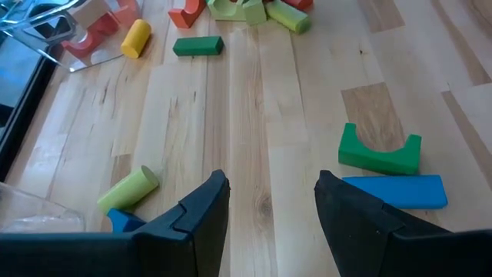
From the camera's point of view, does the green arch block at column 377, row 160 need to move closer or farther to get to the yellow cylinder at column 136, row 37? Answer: Farther
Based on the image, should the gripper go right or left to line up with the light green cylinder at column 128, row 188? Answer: Left
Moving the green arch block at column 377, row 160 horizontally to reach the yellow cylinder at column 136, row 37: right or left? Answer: Left
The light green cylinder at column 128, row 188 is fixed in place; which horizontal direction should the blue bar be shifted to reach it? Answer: Left
